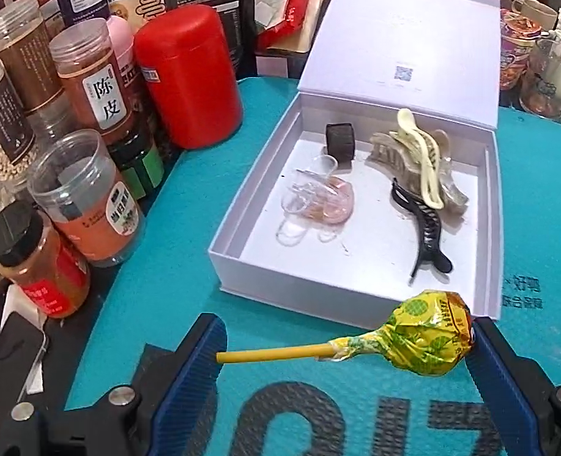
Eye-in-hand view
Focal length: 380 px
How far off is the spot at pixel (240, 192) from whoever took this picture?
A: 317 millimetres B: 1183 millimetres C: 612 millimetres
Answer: A: 317 millimetres
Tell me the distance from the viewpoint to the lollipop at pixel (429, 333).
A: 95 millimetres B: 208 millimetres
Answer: A: 95 millimetres
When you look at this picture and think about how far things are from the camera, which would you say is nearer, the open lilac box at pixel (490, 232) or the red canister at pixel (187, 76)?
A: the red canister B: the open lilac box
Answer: B: the open lilac box
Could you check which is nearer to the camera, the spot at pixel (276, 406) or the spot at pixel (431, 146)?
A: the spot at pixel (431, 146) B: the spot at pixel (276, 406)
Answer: B: the spot at pixel (276, 406)
